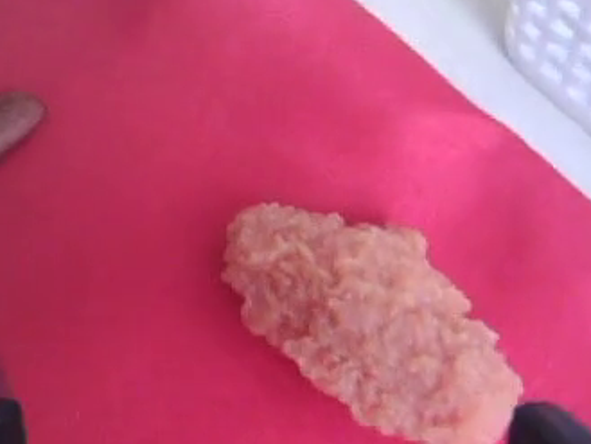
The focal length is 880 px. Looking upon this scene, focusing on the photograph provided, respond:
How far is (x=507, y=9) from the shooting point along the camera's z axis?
24.0 centimetres

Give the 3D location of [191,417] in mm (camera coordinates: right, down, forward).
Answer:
(-23, 43, 193)

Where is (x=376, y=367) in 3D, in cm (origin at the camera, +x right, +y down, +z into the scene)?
(1.6, 2.9, 17.8)

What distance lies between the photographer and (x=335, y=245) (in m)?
0.19

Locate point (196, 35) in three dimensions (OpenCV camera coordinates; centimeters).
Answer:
(-2.7, -5.1, 24.1)

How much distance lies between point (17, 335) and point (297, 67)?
0.323ft

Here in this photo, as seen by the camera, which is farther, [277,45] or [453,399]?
[277,45]

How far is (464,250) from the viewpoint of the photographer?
0.681 feet

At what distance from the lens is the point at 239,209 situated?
216 mm

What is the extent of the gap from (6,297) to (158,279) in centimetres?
3.6

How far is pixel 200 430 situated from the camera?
19.1cm

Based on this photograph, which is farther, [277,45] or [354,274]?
[277,45]

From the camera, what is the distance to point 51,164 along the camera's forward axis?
0.23 meters

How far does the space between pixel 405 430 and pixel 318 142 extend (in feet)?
0.26

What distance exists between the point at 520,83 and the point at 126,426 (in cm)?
13.7

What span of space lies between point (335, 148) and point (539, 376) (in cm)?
7.3

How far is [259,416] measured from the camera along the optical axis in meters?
0.19

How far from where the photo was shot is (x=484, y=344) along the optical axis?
0.592ft

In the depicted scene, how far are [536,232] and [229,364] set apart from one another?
0.08 metres

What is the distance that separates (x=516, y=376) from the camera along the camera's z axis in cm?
17.9
